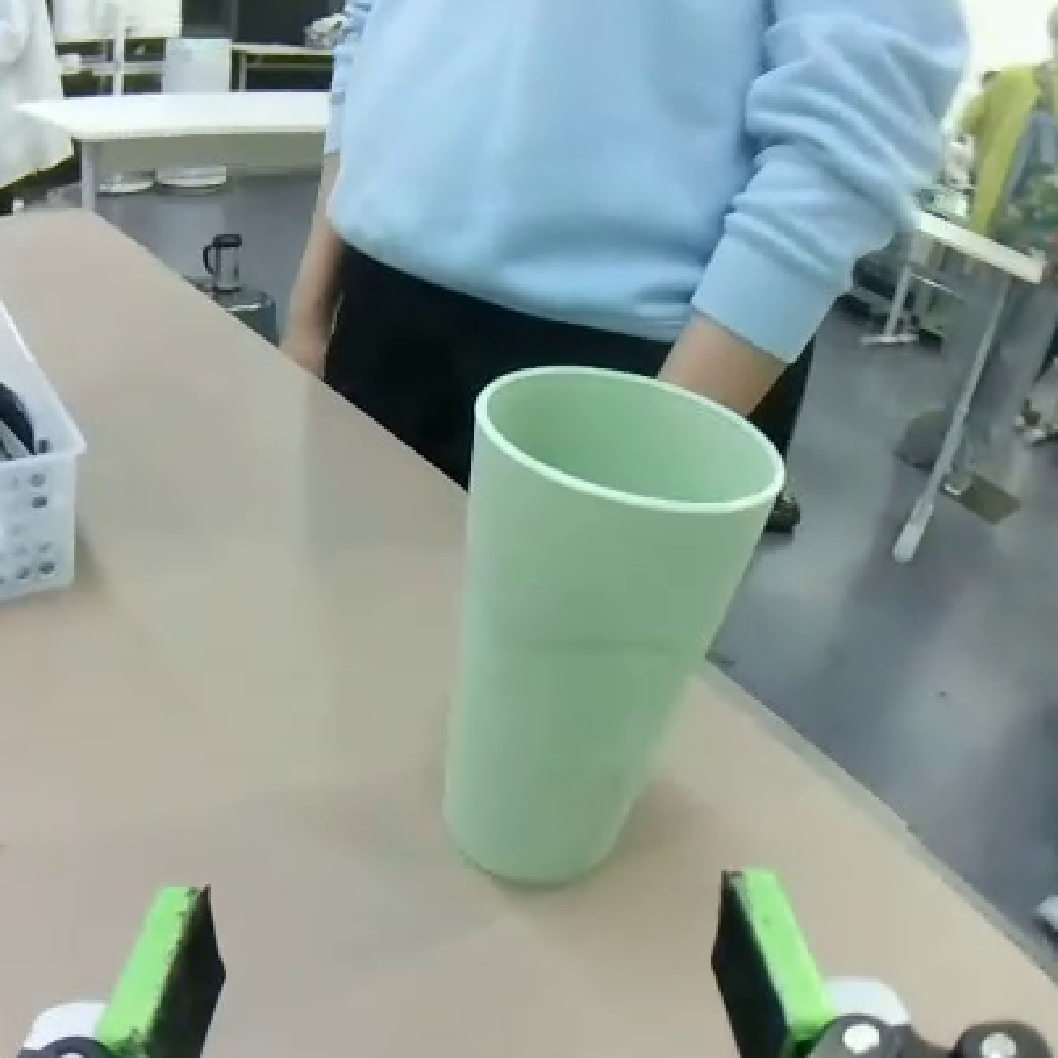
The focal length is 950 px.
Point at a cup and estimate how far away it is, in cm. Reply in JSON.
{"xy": [598, 627], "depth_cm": 24.6}
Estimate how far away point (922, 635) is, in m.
2.038
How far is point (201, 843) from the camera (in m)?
0.316
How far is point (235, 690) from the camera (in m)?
0.383
